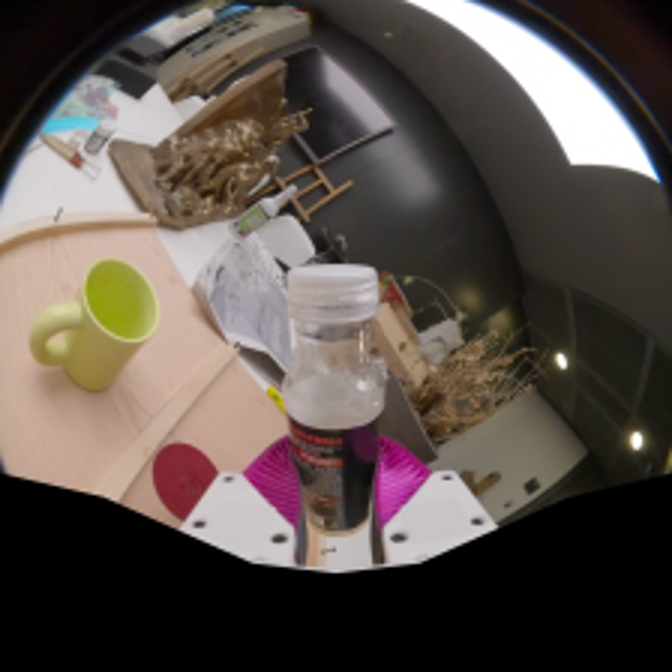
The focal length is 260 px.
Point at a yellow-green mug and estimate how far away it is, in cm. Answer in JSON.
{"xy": [115, 310], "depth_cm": 17.5}
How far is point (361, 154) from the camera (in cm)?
197.6
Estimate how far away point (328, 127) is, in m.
1.79
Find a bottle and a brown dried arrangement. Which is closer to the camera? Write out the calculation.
Bottle: at (331, 385), depth ~ 9.9 cm
Brown dried arrangement: at (478, 379), depth ~ 57.5 cm
Depths: 9.9 < 57.5
Closer: bottle
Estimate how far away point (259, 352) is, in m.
0.50
